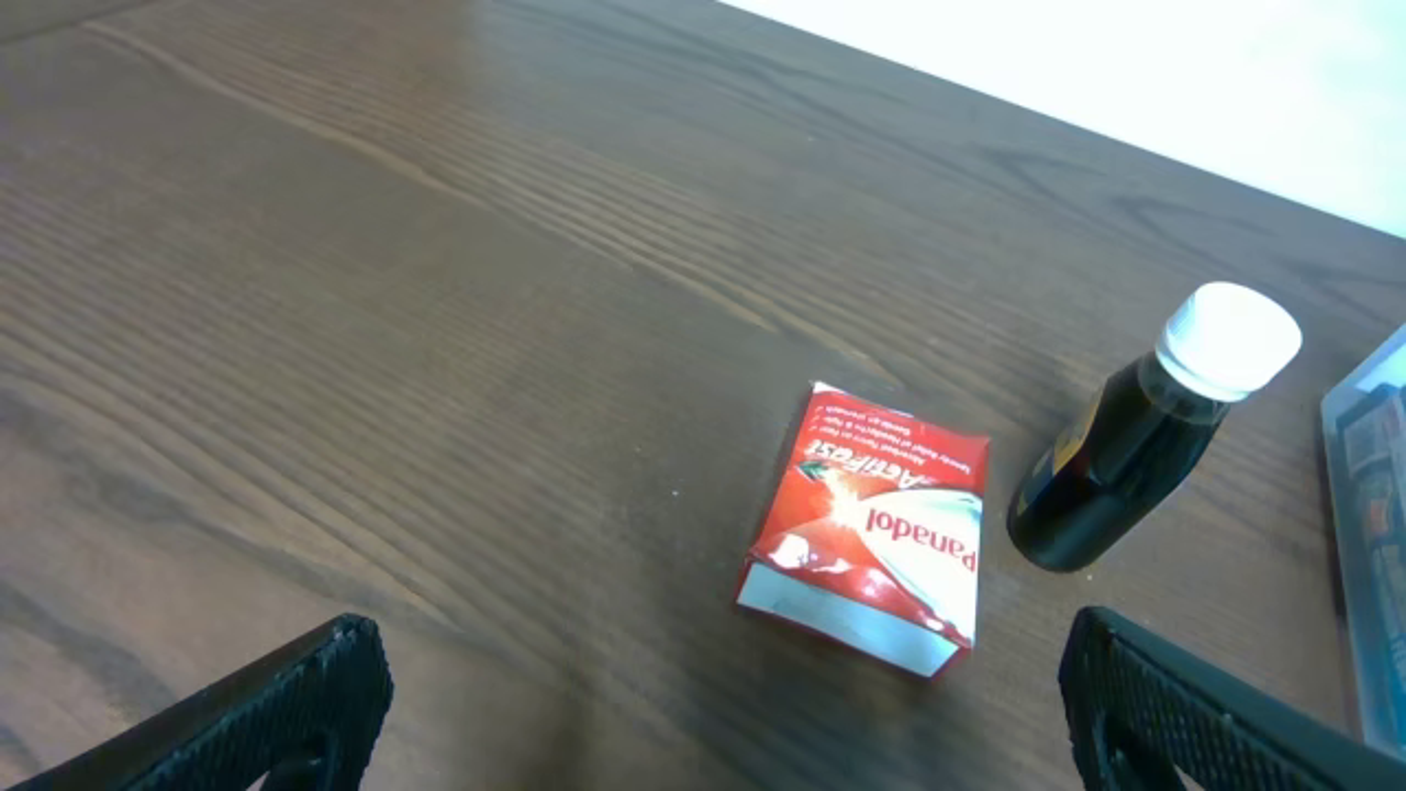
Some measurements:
Input: Which object has the smaller footprint in reality, the red packet or the white cap at pixel column 1233, row 339?
Output: white cap
Input: Relative to the red packet, tell me if the white cap at pixel column 1233, row 339 is right or left in the image.
Output: right
Input: With the white cap at pixel column 1233, row 339 as the fixed target, is the red packet moved down or up in the image?
Output: up
